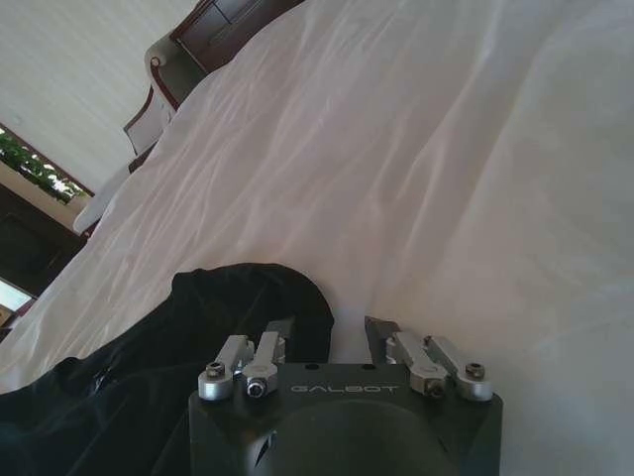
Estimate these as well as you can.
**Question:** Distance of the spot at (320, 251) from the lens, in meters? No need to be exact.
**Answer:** about 0.27m

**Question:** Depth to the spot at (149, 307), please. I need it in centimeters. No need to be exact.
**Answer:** about 38cm

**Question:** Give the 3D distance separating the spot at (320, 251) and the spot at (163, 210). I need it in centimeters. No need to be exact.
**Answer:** about 39cm

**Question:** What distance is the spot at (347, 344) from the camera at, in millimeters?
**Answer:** about 211mm

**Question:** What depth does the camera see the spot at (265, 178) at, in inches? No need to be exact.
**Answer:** about 16in

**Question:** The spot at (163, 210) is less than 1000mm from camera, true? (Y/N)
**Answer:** Y

